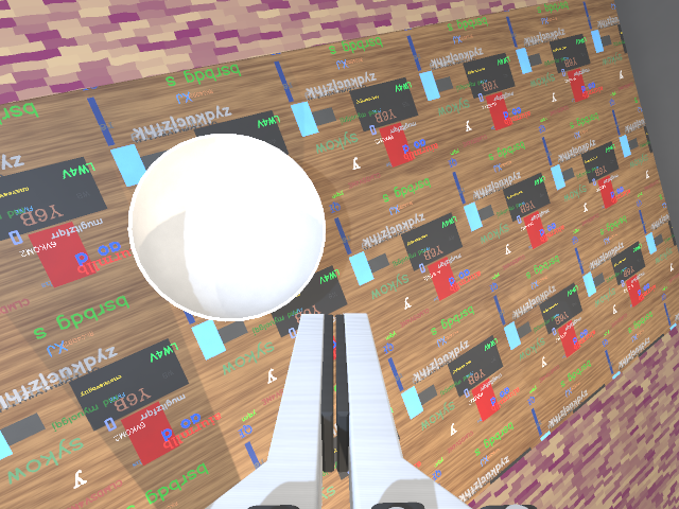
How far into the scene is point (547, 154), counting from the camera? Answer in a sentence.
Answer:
It's roughly 23.8 inches from the lens.
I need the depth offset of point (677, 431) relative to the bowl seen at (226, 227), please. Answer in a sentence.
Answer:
It's 57.9 inches farther away.
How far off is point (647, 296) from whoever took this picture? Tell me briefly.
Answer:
Roughly 27.7 inches from the viewpoint.
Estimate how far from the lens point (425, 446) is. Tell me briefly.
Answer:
About 19.7 inches.
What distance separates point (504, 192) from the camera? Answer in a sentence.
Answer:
Point (504, 192) sits about 22.2 inches away.
